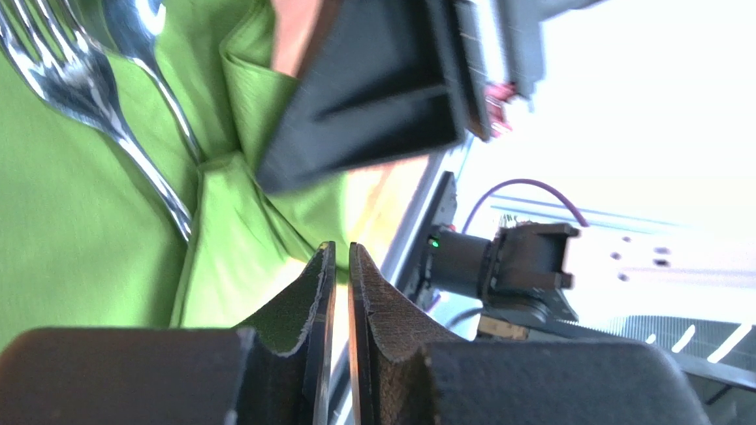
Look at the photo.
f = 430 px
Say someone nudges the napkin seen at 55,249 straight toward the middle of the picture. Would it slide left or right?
Right.
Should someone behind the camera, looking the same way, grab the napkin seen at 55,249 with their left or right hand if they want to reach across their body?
Right.
